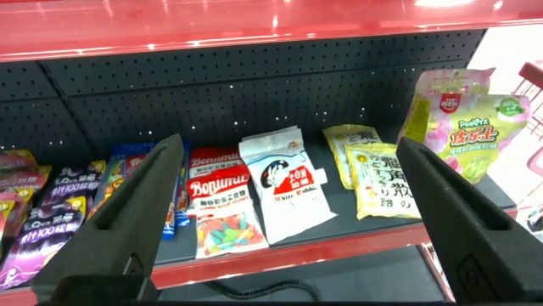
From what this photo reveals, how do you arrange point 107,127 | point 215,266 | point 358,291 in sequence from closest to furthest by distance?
point 215,266 → point 107,127 → point 358,291

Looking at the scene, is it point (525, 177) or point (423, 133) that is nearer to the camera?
point (423, 133)

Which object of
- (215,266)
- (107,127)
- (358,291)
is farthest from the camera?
(358,291)

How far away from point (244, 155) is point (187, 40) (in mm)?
404

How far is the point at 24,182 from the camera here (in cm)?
59.6

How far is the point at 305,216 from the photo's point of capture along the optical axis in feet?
1.747

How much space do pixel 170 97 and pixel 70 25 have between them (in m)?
0.419

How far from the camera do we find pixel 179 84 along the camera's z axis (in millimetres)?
584

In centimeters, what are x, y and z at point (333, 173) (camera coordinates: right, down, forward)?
(13.9, 3.9, 62.7)

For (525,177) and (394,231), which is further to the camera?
(525,177)

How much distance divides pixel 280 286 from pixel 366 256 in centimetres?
29.3

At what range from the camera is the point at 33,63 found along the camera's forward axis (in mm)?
514

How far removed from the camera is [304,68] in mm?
609

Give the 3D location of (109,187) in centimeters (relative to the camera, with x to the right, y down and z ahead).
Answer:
(-32.5, 6.3, 56.0)

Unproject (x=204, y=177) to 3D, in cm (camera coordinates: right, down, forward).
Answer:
(-13.7, 4.2, 56.6)

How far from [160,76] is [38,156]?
35.9 cm

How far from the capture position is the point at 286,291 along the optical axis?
2.725ft

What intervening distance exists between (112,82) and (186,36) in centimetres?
44.6

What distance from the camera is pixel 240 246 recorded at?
0.502 metres

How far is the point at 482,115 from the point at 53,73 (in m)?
0.808

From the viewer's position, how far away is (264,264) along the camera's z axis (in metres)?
0.513

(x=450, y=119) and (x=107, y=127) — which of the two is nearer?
(x=450, y=119)

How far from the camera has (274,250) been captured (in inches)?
20.10
